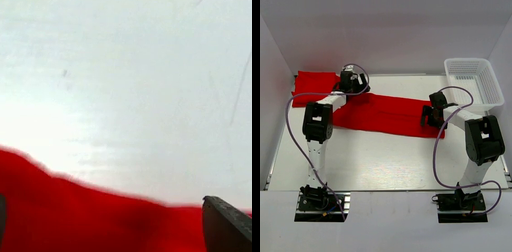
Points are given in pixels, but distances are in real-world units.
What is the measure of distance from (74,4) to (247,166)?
0.476 feet

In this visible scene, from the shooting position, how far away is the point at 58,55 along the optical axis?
0.19 metres

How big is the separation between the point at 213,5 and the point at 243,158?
0.333 ft

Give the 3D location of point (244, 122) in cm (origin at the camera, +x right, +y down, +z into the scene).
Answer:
(7.8, -0.2, 23.8)

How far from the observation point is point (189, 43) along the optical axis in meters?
0.23

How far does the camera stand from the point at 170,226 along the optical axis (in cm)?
18.8

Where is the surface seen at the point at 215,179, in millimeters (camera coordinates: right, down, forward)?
(55, 34, 221)

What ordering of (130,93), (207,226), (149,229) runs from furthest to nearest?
(130,93), (149,229), (207,226)

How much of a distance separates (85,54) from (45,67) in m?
0.02

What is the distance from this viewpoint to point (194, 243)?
0.19 m

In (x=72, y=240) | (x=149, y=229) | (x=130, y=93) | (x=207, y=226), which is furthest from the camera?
(x=130, y=93)

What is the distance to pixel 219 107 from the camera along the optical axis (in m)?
0.23

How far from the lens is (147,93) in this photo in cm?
21.0

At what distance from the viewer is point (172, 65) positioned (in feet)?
0.73

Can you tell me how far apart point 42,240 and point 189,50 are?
144 mm

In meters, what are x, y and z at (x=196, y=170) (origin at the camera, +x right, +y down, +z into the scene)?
(0.043, 0.027, 0.216)

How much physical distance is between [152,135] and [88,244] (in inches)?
2.91

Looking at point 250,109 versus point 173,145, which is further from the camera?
point 250,109

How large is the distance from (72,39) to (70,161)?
0.07 metres

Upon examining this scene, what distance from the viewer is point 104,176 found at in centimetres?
19.0

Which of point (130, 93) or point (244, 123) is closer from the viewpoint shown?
point (130, 93)

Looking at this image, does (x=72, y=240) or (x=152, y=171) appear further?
(x=152, y=171)

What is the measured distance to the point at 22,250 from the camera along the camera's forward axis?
0.15 meters
